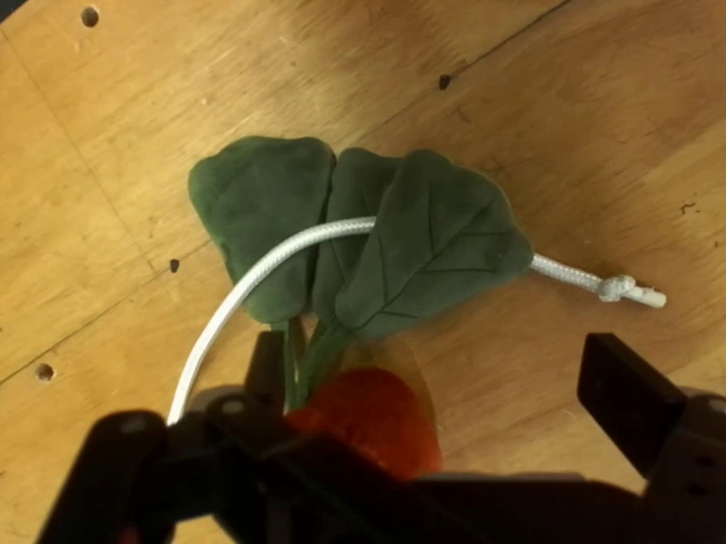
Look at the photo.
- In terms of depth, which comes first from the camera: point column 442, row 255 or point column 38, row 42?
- point column 442, row 255
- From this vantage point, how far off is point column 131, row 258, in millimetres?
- 259 mm
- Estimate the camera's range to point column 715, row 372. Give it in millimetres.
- 235 mm
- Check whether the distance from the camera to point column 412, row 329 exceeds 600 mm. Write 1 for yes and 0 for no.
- 0
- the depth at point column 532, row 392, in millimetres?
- 244 mm
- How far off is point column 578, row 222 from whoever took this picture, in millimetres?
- 235 mm
